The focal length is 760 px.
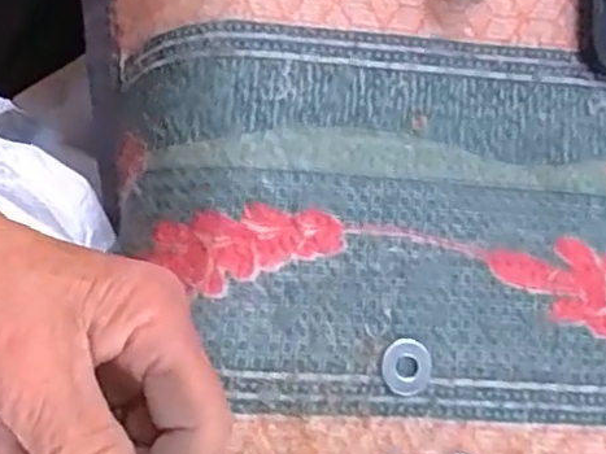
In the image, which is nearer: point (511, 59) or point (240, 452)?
point (240, 452)

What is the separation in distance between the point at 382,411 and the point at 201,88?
5.25 inches

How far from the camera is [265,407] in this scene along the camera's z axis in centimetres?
27.0

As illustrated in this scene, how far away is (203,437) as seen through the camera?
0.740 ft

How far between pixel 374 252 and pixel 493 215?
4.8 centimetres

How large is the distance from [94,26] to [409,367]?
20.0 cm

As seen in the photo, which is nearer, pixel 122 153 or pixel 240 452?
pixel 240 452

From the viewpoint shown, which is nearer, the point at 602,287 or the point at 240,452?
the point at 240,452

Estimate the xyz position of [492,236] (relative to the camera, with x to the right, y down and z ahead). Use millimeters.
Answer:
(71, 3, 290)

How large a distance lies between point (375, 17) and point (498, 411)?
154 millimetres

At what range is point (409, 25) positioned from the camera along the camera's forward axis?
11.54 inches

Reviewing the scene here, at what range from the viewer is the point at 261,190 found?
0.275 metres

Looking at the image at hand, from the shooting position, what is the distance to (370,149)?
286 millimetres

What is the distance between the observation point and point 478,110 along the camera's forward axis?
0.960 ft

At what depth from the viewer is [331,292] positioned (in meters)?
0.279

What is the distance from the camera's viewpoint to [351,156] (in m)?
0.284

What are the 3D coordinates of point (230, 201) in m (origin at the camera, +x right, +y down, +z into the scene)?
(-0.026, -0.010, 0.276)

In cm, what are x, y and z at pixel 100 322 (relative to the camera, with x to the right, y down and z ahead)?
(-5.8, 2.7, 22.2)

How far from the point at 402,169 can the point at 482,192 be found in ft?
0.104

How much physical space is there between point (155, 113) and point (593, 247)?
0.176 m

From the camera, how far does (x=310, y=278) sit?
0.909 ft
